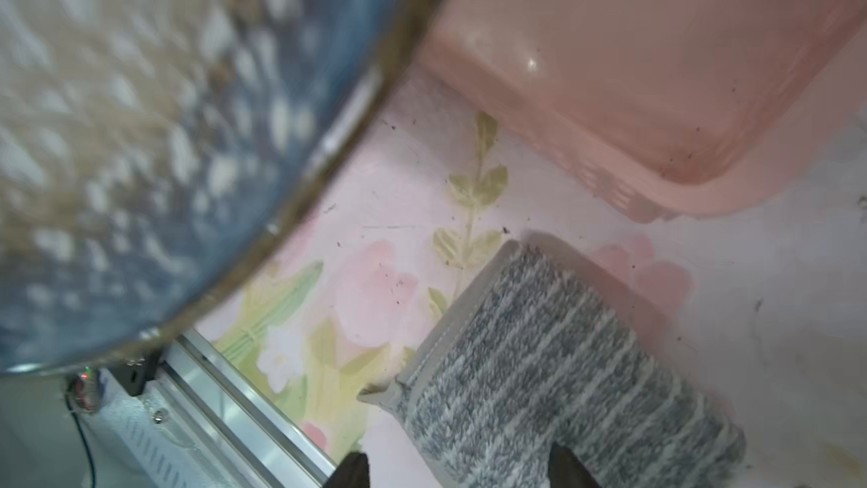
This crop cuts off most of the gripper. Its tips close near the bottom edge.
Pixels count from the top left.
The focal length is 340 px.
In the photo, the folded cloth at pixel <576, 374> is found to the right of the gripper.
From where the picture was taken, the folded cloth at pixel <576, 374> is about 137 mm away.
